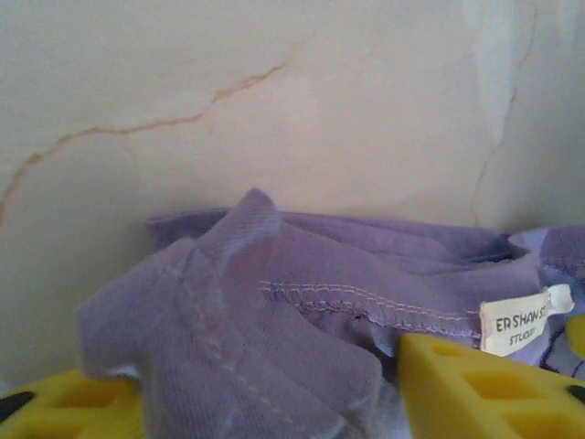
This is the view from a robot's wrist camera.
The small white tag near <516, 322> is at a depth of 106mm.
Of point <334, 142> and point <538, 62>, the camera is farther from point <538, 62>.
Seen from the camera, point <69, 139> lies at a depth of 78mm.
Seen from the camera, of point <372, 52> and point <279, 302> the further one is point <372, 52>.
